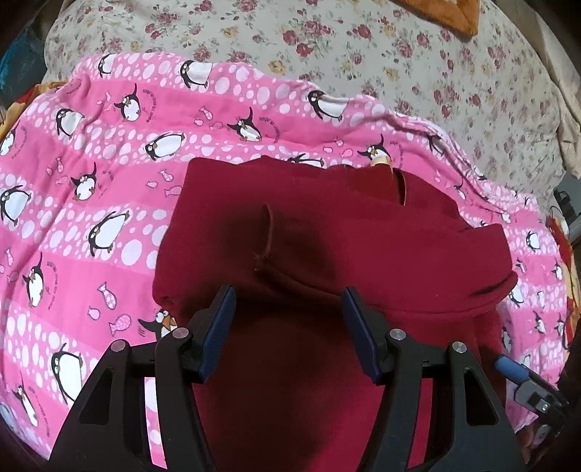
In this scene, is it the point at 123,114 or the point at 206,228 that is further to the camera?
the point at 123,114

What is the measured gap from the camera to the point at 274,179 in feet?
0.661

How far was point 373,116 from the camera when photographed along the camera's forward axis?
0.249 m

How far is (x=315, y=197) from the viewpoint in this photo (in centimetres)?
19.8

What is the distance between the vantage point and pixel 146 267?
154 mm

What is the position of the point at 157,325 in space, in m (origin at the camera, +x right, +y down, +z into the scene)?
(-0.095, 0.063, 0.134)

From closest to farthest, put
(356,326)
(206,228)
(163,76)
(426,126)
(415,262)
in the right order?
(356,326), (206,228), (415,262), (163,76), (426,126)

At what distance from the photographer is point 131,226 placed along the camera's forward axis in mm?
168

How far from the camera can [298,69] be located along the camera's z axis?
0.811ft

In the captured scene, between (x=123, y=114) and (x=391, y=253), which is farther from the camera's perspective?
(x=123, y=114)

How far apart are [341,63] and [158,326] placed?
14.68 inches

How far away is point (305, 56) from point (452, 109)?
0.273m

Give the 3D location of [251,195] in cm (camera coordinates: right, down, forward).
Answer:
(-3.0, -3.4, 17.9)

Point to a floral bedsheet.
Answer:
(363, 47)

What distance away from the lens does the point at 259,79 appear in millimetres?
232

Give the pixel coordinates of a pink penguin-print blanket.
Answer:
(91, 203)

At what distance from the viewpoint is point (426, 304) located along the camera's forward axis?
0.507 feet

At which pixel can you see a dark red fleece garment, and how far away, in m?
[327,232], 0.174 m

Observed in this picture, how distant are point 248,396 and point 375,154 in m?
0.323

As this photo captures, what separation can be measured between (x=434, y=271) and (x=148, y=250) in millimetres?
250
